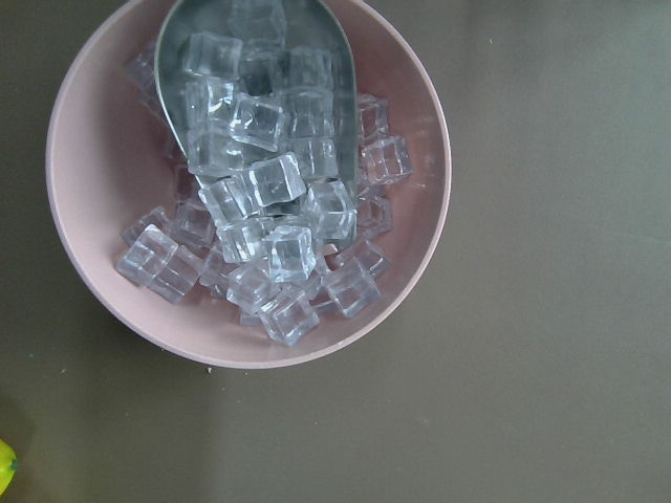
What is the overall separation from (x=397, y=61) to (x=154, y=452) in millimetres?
300

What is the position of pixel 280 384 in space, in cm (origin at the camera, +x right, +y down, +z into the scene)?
(-4.0, 9.5, 34.3)

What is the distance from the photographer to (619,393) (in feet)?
1.190

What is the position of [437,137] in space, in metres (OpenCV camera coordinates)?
(0.053, -0.059, 0.253)

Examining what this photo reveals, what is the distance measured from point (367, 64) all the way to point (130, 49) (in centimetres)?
12.7

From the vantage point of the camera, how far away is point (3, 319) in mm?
327

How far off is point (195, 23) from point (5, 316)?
23.7 centimetres

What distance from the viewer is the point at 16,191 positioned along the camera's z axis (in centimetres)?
32.4

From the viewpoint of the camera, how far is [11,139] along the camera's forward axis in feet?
1.058

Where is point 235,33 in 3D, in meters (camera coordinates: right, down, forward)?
(-0.051, -0.110, 0.244)

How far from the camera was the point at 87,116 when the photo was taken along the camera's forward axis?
0.250 meters

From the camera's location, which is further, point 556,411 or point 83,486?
point 556,411

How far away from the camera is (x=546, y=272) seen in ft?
1.163

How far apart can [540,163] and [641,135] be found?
80 millimetres

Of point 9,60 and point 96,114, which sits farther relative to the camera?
point 9,60

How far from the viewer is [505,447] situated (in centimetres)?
35.8

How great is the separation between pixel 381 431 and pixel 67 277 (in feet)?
0.798

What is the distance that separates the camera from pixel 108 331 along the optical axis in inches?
13.08

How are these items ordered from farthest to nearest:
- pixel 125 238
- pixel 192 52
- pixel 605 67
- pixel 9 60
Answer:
pixel 605 67
pixel 9 60
pixel 125 238
pixel 192 52

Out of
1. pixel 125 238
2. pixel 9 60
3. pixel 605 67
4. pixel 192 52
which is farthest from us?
pixel 605 67

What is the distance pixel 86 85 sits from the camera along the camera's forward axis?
0.241 m

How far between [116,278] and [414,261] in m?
0.159

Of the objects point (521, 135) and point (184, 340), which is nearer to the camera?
point (184, 340)
